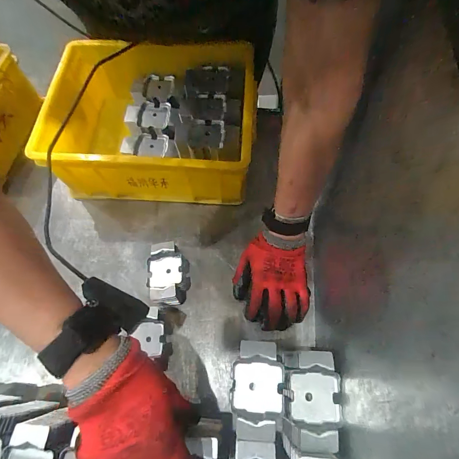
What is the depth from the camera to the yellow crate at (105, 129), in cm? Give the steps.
Opposite edges: (30, 133), (255, 133)
Real size parallel to the image plane ~ 40.6 cm
Apparent size = 255 - 30 = 225 px
Focal length ~ 300 px
Distance = focal length * real size / apparent size = 300 * 40.6 / 225 = 54.1 cm
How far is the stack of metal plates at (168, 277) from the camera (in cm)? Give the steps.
Opposite edges: (169, 241), (169, 306)
Real size parallel to the image plane ~ 10.1 cm
Apparent size = 306 - 241 = 65 px
Distance = focal length * real size / apparent size = 300 * 10.1 / 65 = 46.6 cm
